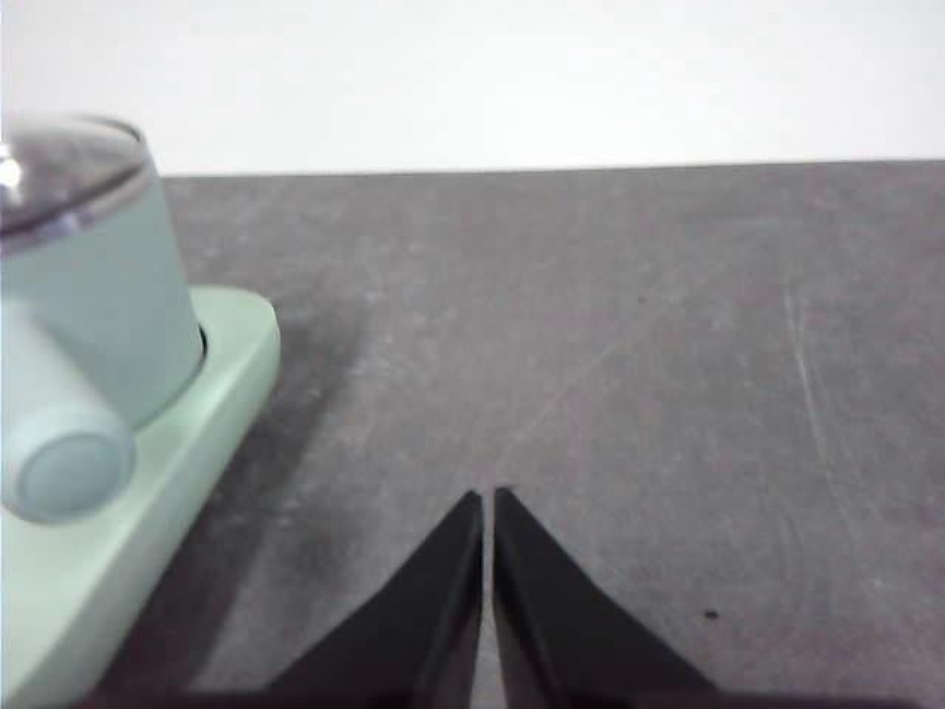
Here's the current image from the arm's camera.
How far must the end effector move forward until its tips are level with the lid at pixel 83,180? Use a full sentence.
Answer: The remaining forward travel before the fingers are even with the lid at pixel 83,180 is 13.9 cm.
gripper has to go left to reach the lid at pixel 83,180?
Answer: yes
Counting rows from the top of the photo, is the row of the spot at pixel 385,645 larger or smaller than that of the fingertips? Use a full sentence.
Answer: The row number is larger for the spot at pixel 385,645.
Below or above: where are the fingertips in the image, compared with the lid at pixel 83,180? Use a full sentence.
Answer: In the image, the fingertips are below the lid at pixel 83,180.
